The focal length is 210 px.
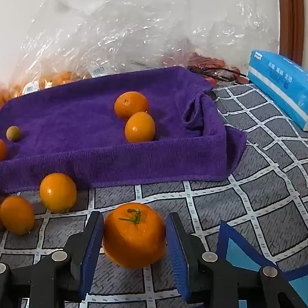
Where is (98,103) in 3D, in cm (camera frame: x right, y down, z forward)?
(-8.6, -8.0, 30.9)

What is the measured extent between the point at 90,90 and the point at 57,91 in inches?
2.38

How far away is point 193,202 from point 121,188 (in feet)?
0.21

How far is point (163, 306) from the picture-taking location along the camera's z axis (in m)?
0.10

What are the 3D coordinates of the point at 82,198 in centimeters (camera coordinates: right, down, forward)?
(-6.4, 4.0, 17.4)

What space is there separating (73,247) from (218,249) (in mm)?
97

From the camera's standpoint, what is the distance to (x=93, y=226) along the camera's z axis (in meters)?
0.10

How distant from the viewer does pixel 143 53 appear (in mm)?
331

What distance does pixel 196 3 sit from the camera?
386 millimetres

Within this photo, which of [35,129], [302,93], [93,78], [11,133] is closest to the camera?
[302,93]

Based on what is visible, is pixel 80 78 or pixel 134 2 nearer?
pixel 134 2

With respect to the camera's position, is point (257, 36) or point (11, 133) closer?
point (11, 133)

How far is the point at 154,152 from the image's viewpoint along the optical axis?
16.7 centimetres

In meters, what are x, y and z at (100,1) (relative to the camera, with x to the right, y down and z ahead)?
(-0.113, -0.354, 0.365)

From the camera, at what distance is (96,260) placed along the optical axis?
0.277 feet

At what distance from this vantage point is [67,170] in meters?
0.17

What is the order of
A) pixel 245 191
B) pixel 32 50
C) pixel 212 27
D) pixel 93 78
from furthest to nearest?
pixel 212 27 > pixel 32 50 > pixel 93 78 > pixel 245 191

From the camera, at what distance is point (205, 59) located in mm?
367

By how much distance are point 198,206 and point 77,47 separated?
384 mm

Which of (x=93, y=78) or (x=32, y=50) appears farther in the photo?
(x=32, y=50)

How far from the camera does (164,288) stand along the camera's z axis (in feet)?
0.36

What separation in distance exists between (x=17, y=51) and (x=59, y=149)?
392 mm

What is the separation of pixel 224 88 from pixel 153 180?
219 millimetres
